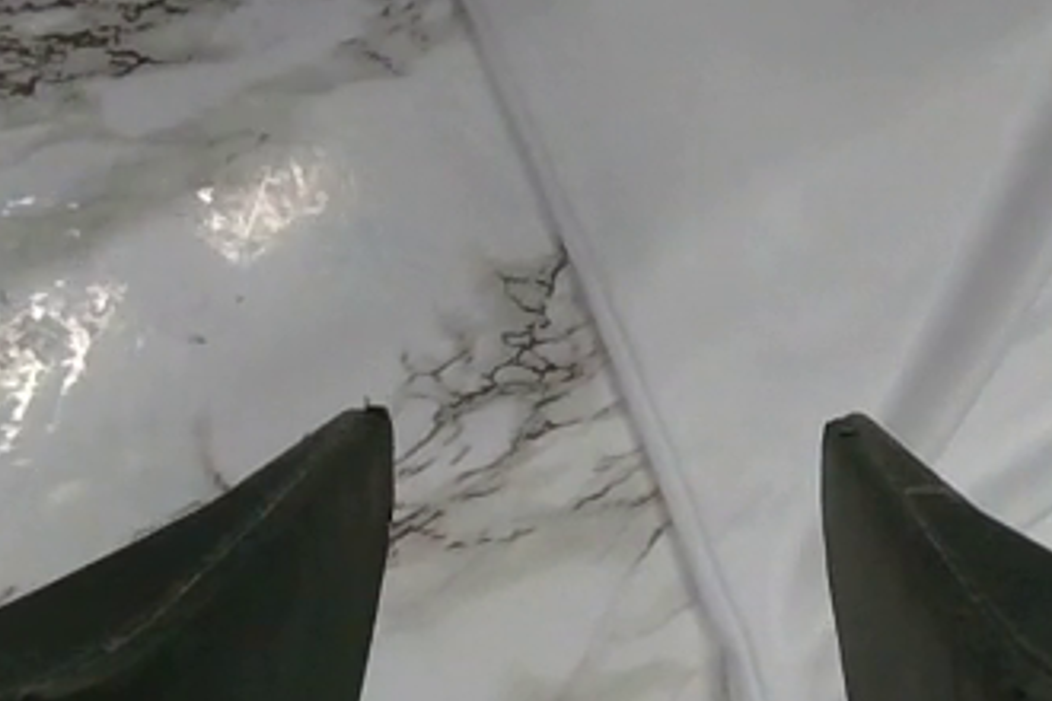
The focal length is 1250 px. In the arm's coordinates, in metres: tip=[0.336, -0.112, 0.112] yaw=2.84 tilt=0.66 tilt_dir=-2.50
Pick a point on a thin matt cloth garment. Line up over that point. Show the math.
Thin matt cloth garment: at (935, 74)
Spot straight below the gripper: (408, 221)
Gap right in the image: about 0.114 m
Gap up in the image: about 0.018 m
Image right, in the arm's axes = (cos(yaw), sin(yaw)) = (cos(2.84), sin(2.84)) = (-0.955, 0.297)
Image up, in the arm's axes = (-sin(yaw), cos(yaw)) = (-0.297, -0.955)
Move = gap right * image right + gap up * image up = 0.114 * (-0.955, 0.297) + 0.018 * (-0.297, -0.955) = (-0.114, 0.017) m
Goal = tip + move = (0.336, -0.112) + (-0.114, 0.017) = (0.222, -0.095) m
Length of the move = sqrt((-0.114)^2 + 0.017^2) = 0.115 m
Lined up before the move (within 0.02 m)? 0.115 >= 0.02, so no
